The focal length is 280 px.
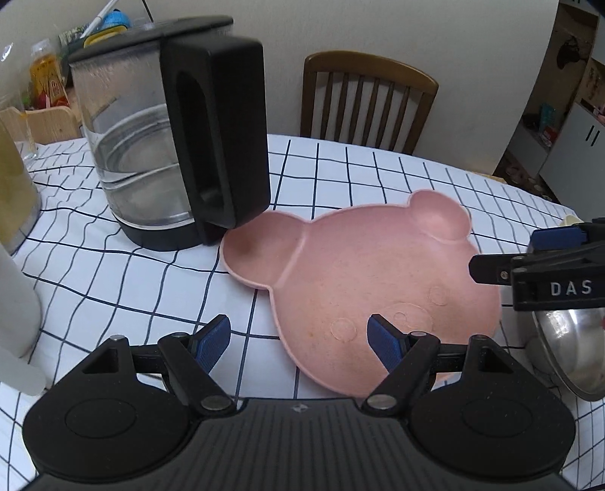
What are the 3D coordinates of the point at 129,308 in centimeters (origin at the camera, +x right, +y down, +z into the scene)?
(-13.4, 4.5, 19.3)

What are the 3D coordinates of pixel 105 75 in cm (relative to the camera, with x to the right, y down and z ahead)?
(-11.6, -10.6, 11.5)

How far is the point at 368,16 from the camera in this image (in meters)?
0.634

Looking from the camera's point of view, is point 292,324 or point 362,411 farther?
point 292,324

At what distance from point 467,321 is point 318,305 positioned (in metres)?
0.128

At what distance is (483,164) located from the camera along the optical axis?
1.009 m

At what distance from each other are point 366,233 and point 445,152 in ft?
3.310

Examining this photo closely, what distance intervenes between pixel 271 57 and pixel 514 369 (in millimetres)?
993

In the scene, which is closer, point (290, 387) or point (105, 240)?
point (290, 387)

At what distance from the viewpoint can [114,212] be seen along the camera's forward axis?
0.697ft

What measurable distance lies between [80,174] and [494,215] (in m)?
0.561

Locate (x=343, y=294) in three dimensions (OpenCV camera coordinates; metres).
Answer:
(0.036, 0.033, 0.221)

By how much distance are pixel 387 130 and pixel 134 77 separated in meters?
0.981

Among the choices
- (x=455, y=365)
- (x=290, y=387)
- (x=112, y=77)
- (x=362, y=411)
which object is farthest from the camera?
(x=290, y=387)

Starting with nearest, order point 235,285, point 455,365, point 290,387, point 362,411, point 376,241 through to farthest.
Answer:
point 362,411
point 455,365
point 290,387
point 235,285
point 376,241

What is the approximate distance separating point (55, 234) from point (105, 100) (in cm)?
19.3

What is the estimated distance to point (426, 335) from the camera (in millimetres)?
98

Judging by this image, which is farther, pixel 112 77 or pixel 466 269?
pixel 466 269

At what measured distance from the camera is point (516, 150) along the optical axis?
2.015 meters

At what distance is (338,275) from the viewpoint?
229 millimetres

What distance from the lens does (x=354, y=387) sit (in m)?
0.158

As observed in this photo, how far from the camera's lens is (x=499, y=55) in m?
0.627

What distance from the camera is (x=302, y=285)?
21.5 cm
